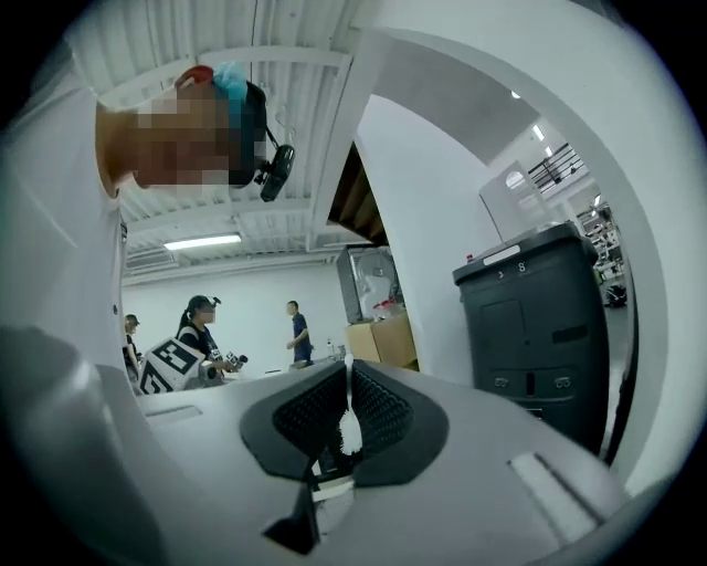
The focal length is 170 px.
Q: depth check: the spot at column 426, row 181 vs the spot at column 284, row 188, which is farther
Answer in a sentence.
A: The spot at column 284, row 188 is farther.
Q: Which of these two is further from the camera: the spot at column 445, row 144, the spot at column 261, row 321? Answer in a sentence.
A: The spot at column 261, row 321 lies farther out.
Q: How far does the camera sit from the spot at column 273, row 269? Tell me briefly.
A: About 3.23 m from the camera.
